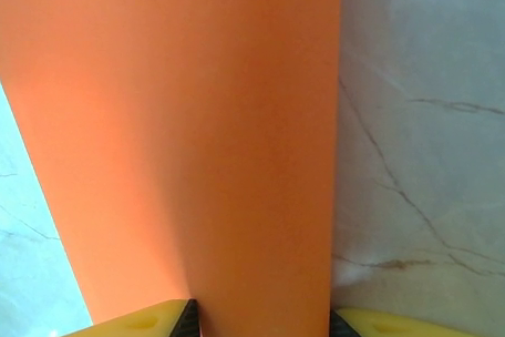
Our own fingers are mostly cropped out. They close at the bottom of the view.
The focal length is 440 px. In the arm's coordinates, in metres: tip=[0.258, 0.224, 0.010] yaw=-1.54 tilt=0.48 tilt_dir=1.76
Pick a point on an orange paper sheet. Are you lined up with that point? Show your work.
Orange paper sheet: pixel (161, 23)
Going straight down, the gripper lands at: (269, 322)
Offset right in the image: about -0.018 m
Offset up in the image: about 0.062 m
Image right, in the arm's axes = (cos(yaw), sin(yaw)) = (cos(-1.54), sin(-1.54)) = (0.031, -1.000)
Image up, in the arm's axes = (-sin(yaw), cos(yaw)) = (1.000, 0.031)
Move = offset right * image right + offset up * image up = -0.018 * (0.031, -1.000) + 0.062 * (1.000, 0.031) = (0.061, 0.020) m
Target = tip + move = (0.258, 0.224) + (0.061, 0.020) = (0.319, 0.244) m
Distance to move = sqrt(0.061^2 + 0.020^2) = 0.064 m
Lined up (within 0.02 m)? 0.064 >= 0.02, so no
